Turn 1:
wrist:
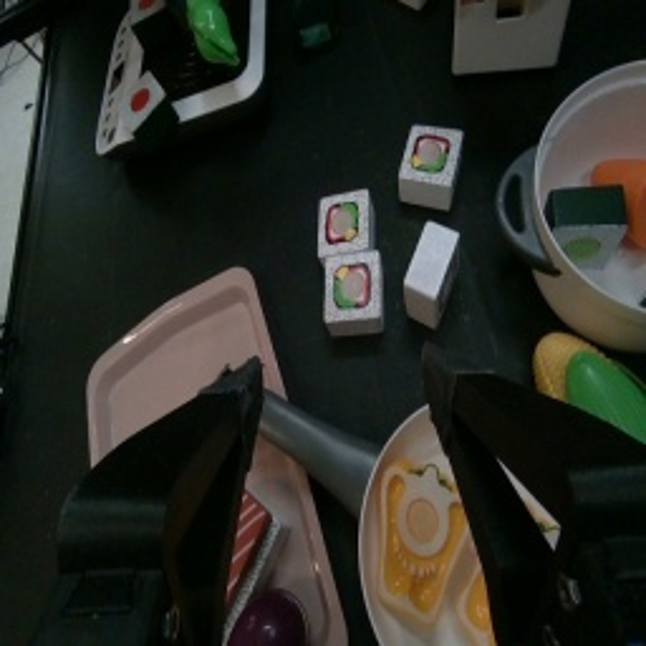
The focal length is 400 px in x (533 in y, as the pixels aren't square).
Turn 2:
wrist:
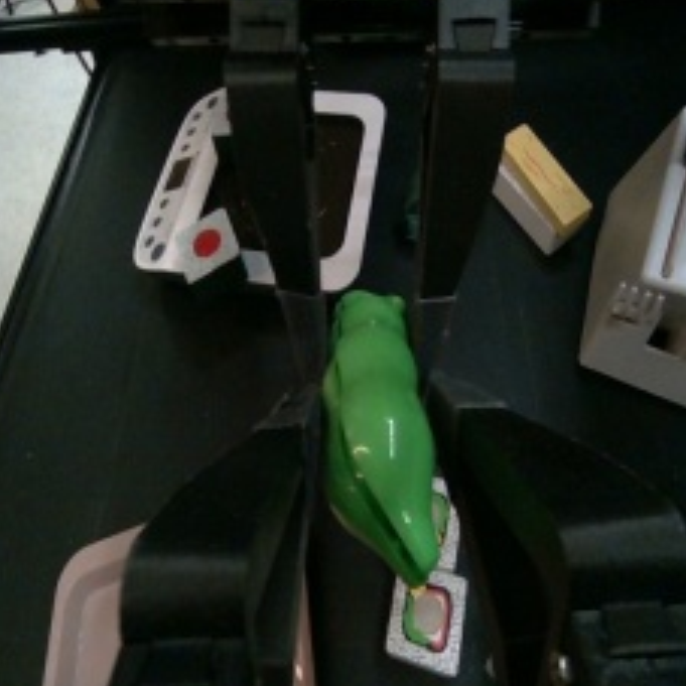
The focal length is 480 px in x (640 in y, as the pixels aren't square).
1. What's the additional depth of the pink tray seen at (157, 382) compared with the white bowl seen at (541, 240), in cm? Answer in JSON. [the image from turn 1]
{"answer_cm": 8.1}
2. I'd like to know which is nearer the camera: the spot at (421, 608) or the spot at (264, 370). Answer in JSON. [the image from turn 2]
{"answer": "spot at (421, 608)"}
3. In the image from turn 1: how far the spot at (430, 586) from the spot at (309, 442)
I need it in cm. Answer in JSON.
{"answer_cm": 8.3}
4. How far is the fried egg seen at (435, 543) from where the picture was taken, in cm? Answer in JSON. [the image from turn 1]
{"answer_cm": 19.5}
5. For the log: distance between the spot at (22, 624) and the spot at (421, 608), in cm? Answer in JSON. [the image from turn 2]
{"answer_cm": 22.7}
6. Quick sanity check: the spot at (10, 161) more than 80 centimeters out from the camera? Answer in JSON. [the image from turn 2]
{"answer": true}
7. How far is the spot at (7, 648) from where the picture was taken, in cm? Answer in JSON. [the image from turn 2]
{"answer_cm": 27.0}
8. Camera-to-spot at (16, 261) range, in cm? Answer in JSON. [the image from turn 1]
{"answer_cm": 37.8}
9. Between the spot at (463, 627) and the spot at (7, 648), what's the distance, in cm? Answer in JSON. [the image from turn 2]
{"answer_cm": 25.5}
